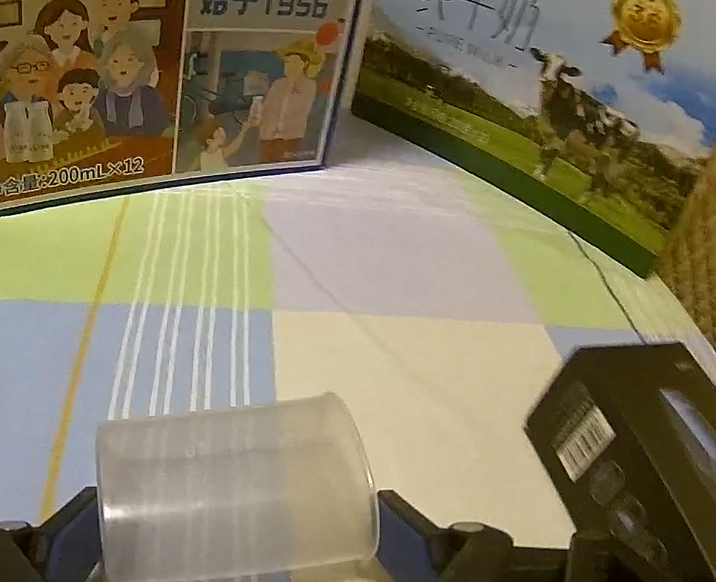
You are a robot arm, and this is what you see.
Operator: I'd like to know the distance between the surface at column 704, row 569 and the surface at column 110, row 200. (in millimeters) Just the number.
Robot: 315
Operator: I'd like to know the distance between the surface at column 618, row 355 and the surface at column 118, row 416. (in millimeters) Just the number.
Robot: 189
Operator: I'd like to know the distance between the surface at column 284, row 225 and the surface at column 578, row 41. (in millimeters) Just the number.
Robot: 237
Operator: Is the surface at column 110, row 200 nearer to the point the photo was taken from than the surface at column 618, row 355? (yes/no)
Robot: no
